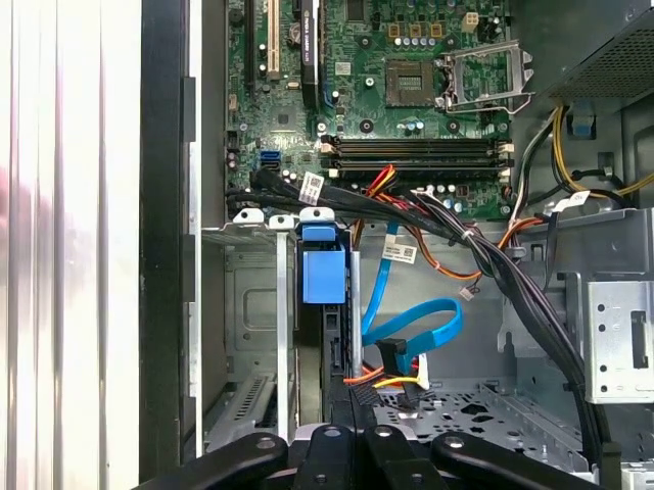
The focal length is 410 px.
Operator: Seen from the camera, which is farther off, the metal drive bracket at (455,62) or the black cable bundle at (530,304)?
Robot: metal drive bracket
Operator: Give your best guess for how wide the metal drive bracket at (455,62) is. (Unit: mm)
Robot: 65
